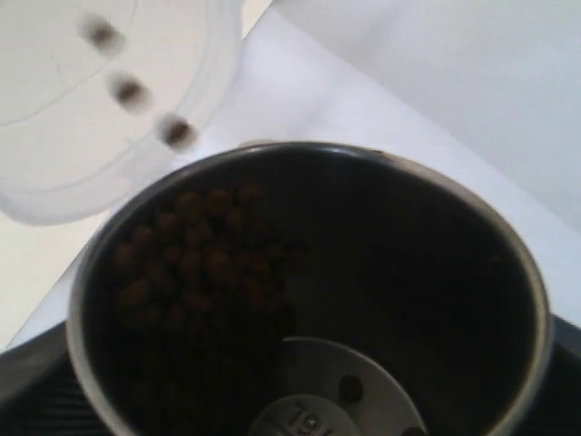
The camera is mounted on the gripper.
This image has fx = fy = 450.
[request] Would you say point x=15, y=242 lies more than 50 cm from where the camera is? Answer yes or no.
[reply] no
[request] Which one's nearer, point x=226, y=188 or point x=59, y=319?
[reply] point x=226, y=188
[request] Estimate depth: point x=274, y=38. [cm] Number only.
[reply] 45.5
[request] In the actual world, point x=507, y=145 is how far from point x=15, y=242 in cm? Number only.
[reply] 41.9
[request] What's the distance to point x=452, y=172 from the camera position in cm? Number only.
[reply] 39.6
